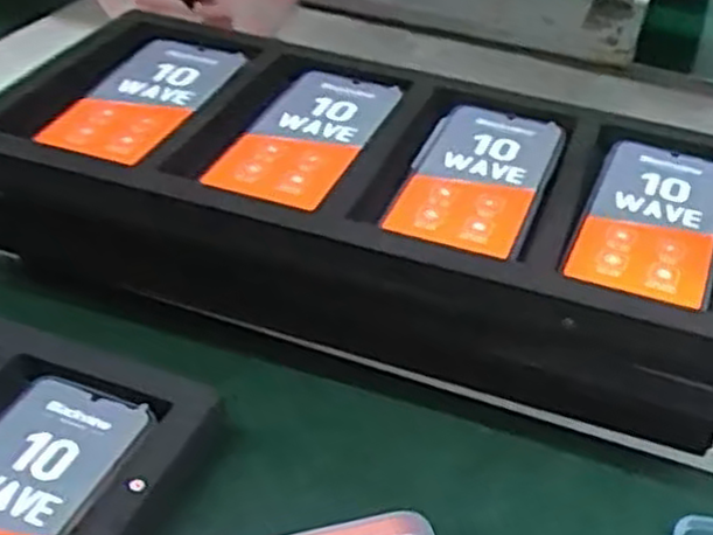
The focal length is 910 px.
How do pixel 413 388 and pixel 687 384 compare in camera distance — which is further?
pixel 413 388

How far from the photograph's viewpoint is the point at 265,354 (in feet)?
1.915

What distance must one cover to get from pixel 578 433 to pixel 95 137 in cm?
34.8

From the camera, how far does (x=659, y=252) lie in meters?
0.508

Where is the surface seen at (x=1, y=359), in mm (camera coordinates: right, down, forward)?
(-201, 52, 525)

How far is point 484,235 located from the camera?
0.508m

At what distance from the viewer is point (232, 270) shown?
526mm

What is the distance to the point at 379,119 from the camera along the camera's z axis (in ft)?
2.009

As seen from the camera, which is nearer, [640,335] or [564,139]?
[640,335]

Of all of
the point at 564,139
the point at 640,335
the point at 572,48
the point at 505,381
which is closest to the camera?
the point at 640,335

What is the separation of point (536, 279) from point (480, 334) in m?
0.045

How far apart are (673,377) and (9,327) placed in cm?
38.0

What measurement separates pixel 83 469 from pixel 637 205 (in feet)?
1.152

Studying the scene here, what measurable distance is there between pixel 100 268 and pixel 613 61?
0.627 metres

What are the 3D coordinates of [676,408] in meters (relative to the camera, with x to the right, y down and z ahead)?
(0.170, 0.075, 0.474)

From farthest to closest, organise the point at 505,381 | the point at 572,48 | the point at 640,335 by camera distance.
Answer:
1. the point at 572,48
2. the point at 505,381
3. the point at 640,335

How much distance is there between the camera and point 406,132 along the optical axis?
598 millimetres

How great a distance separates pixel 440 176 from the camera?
0.563 m

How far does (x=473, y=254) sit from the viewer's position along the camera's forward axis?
49.0 cm

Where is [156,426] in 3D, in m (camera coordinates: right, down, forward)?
(-0.107, 0.086, 0.494)

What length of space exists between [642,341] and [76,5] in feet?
2.245

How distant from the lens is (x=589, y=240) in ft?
1.667
